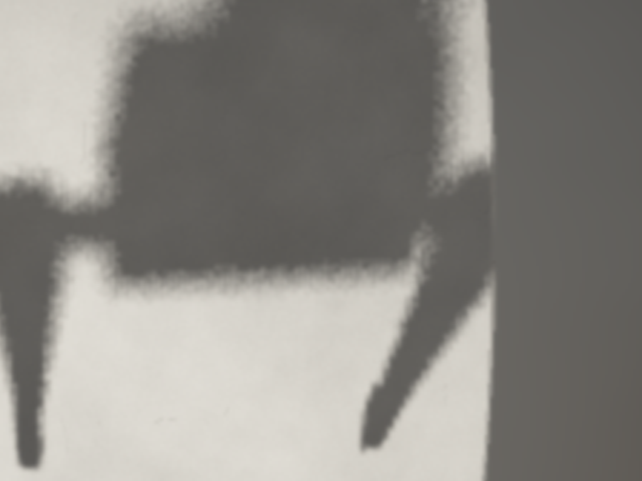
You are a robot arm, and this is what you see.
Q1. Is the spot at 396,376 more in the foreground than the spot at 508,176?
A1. Yes

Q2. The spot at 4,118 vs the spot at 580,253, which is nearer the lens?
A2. The spot at 4,118

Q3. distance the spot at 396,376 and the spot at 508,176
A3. 927 millimeters

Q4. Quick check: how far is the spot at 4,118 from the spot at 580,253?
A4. 1081 millimeters

